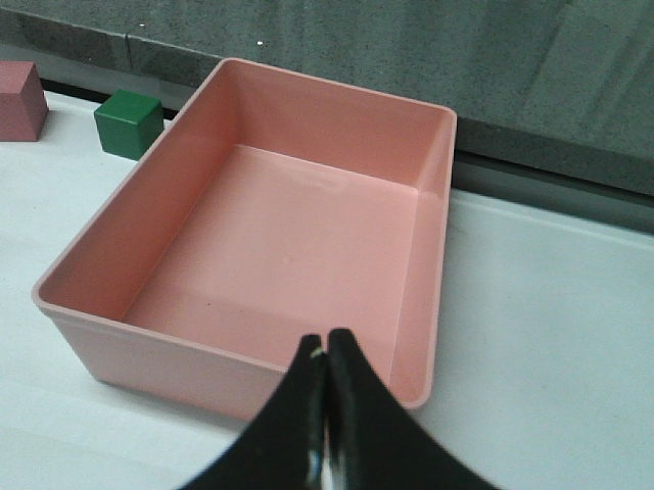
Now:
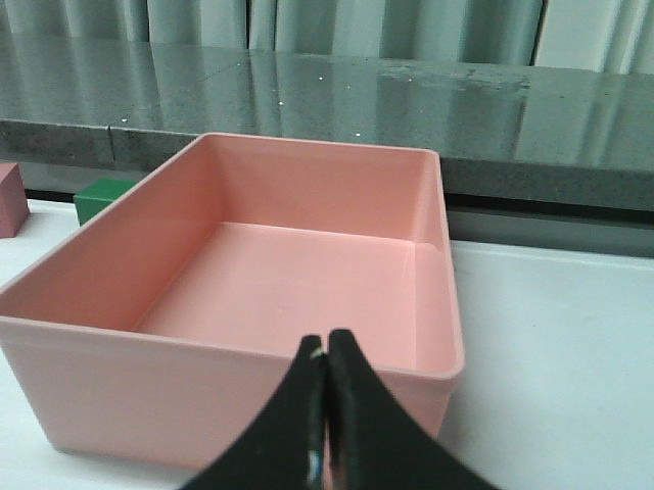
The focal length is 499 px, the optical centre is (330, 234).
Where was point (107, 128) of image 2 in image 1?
[125, 36]
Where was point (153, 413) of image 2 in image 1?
[177, 377]
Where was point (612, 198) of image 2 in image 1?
[615, 178]
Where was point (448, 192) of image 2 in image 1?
[459, 149]
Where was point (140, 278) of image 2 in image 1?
[161, 219]
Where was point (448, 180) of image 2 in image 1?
[461, 138]
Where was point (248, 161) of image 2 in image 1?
[267, 93]
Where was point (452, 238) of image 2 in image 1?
[455, 189]
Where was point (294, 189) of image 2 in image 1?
[310, 125]
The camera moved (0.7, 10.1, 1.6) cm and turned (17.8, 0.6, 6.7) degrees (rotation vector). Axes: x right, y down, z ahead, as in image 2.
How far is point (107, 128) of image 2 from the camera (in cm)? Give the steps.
Same point in image 1: (125, 36)
Lens distortion: small
Without the rotation = (125, 36) rotated by (-17.8, -0.6, -6.7) degrees = (120, 223)
Disparity in y = 223 - 128 = 95 px
Pixels from centre = 223 - 234 = -11 px
Depth = (focal length * move down - pixels from centre * move ahead) / disparity = (499 * 10.1 - (-11) * 1.6) / 95 = (5039.9 - (-17.6)) / 95 = 5057.5 / 95 = 53.2 cm
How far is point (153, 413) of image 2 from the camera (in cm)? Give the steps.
Same point in image 1: (177, 377)
Lens distortion: small
Without the rotation = (177, 377) rotated by (-17.8, -0.6, -6.7) degrees = (176, 590)
Disparity in y = 590 - 413 = 177 px
Pixels from centre = 590 - 234 = 356 px
Depth = (focal length * move down - pixels from centre * move ahead) / disparity = (499 * 10.1 - 356 * 1.6) / 177 = (5039.9 - 569.6) / 177 = 4470.3 / 177 = 25.3 cm
